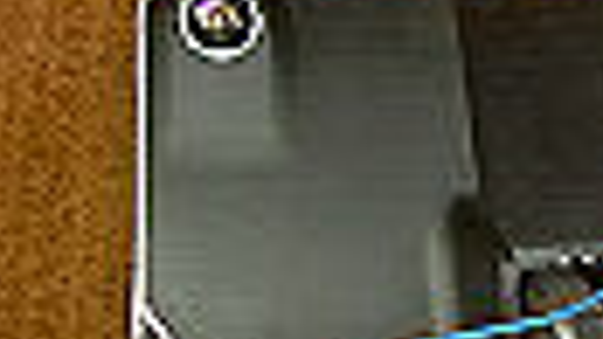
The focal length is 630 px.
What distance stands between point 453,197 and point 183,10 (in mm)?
223

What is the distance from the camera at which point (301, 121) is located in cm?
44.3

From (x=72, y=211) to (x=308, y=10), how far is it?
15.02 inches

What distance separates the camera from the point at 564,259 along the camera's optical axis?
1.438 feet

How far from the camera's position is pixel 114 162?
0.72 m

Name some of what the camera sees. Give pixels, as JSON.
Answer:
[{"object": "thin blue wire", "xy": [516, 328]}]

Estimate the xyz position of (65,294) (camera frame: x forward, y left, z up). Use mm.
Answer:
(698, 243, -133)

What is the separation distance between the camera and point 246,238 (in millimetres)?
420

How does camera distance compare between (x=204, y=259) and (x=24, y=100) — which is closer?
(x=204, y=259)

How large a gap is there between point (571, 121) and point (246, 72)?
10.22 inches

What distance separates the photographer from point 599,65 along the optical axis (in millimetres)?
514

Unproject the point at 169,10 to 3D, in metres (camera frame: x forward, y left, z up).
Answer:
(0.456, 0.086, 0.107)

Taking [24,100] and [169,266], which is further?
[24,100]

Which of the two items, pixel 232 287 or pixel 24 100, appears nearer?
pixel 232 287

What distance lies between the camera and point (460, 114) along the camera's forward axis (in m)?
0.45

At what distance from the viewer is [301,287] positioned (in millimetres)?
410

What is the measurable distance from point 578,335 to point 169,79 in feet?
1.01

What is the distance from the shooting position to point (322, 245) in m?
0.42
